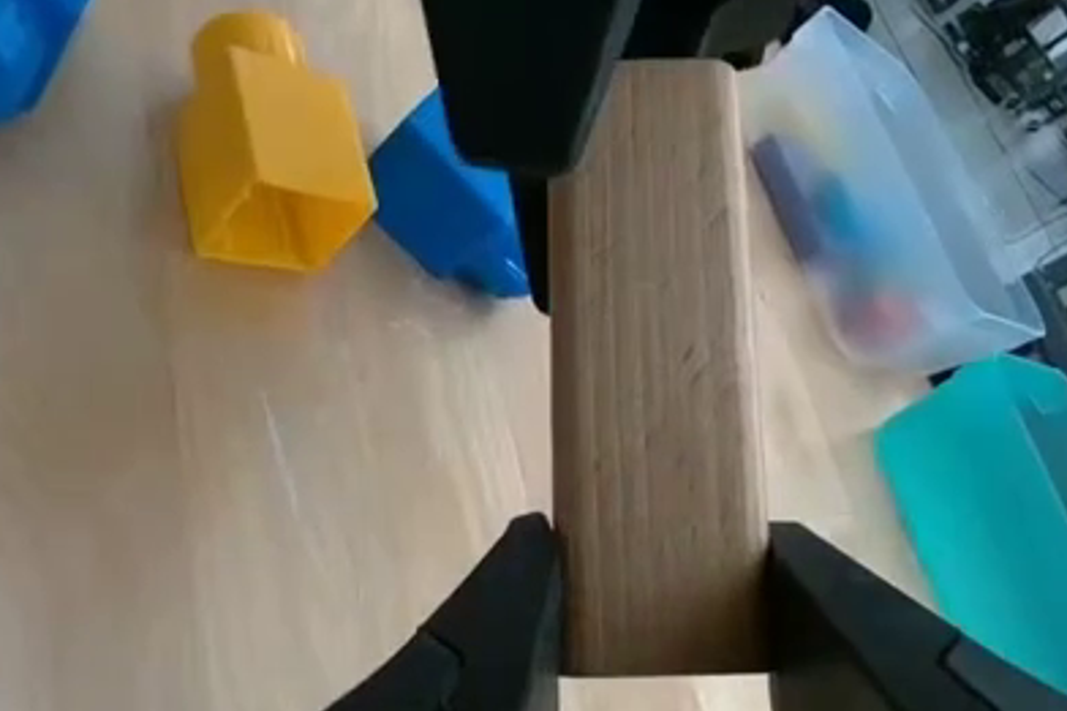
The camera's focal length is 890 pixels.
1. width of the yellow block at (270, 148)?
4.0 centimeters.
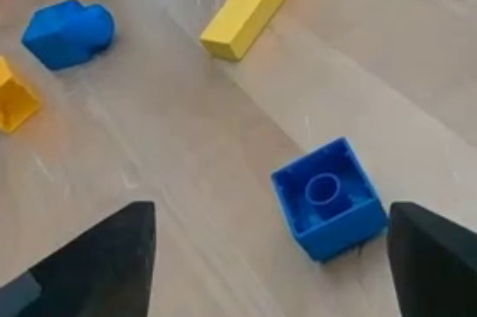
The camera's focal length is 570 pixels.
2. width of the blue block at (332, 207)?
3.2 centimeters.
